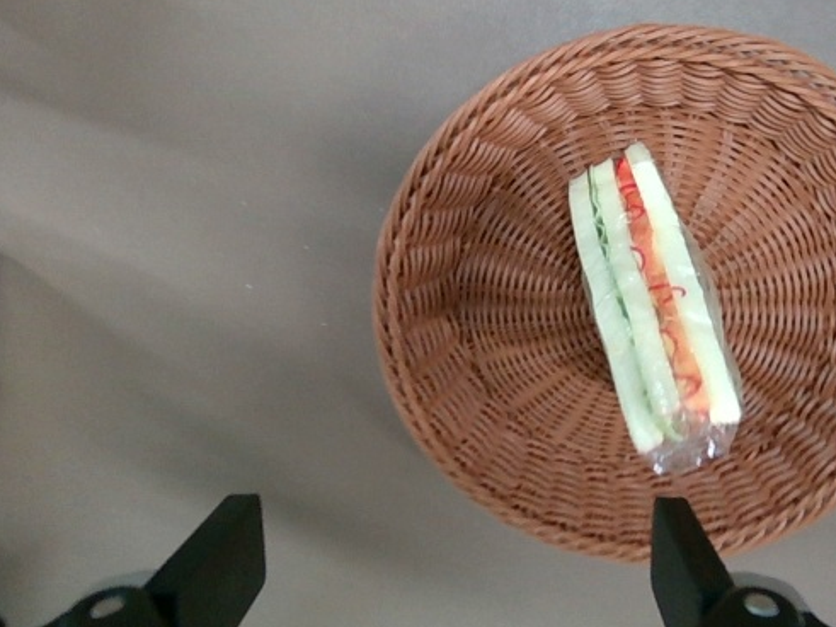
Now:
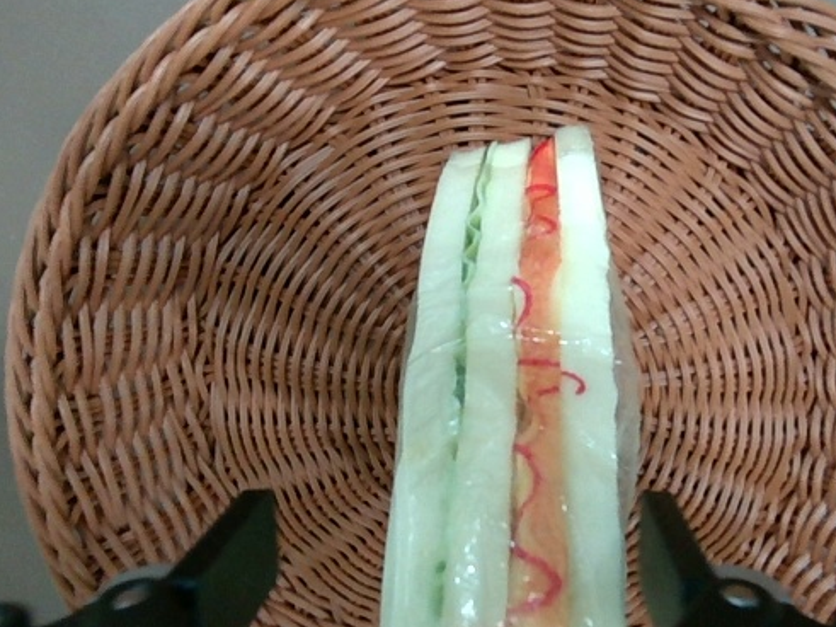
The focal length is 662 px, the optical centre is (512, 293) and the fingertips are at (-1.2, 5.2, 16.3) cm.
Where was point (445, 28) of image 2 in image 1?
[576, 98]
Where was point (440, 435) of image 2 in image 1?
[624, 337]
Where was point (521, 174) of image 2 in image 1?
[614, 182]
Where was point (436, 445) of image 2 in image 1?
[624, 342]
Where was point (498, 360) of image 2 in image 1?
[638, 293]
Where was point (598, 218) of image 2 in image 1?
[666, 198]
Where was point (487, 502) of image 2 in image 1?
[656, 358]
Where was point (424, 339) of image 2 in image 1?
[598, 293]
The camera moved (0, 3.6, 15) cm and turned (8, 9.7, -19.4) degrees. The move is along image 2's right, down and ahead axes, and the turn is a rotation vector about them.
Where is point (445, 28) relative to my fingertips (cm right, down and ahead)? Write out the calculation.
In image 1: (576, 98)
Lens distortion: small
Without the rotation = (576, 98) rotated by (-8, -9.7, 19.4) degrees = (509, 207)
Parallax in y = 207 − 28 = 179 px
Pixels from centre = 207 − 293 = -86 px
Depth = (focal length × move down − pixels from centre × move ahead) ÷ parallax = (662 × 3.6 − (-86) × 15) ÷ 179 = (2383.2 − (-1290)) ÷ 179 = 3673.2 ÷ 179 = 20.5 cm
Right of the camera = (x − centre x) × depth ÷ focal length = (445 − 512) × 20.5 ÷ 662 = -2.1 cm
Down from the camera = (y − centre y) × depth ÷ focal length = (28 − 293) × 20.5 ÷ 662 = -8.2 cm
Offset = (right, down, depth) − fingertips = (-2.1, -8.2, 20.5) − (-1.2, 5.2, 16.3) = (-0.9, -13.4, 4.2) cm
Between the fingers? no
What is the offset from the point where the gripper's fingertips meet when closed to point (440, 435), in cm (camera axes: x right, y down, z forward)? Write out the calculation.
In image 1: (624, 337)
Lens distortion: small
Without the rotation = (624, 337) rotated by (-8, -9.7, 19.4) degrees = (477, 445)
Parallax in x = 477 − 440 = 37 px
Pixels from centre = 477 − 512 = -35 px
Depth = (focal length × move right − pixels from centre × move ahead) ÷ parallax = (662 × 0 − (-35) × 15) ÷ 37 = (0 − (-525)) ÷ 37 = 525 ÷ 37 = 14.2 cm
Right of the camera = (x − centre x) × depth ÷ focal length = (440 − 512) × 14.2 ÷ 662 = -1.5 cm
Down from the camera = (y − centre y) × depth ÷ focal length = (435 − 293) × 14.2 ÷ 662 = 3.0 cm
Offset = (right, down, depth) − fingertips = (-1.5, 3.0, 14.2) − (-1.2, 5.2, 16.3) = (-0.3, -2.2, -2.1) cm
Between the fingers? no
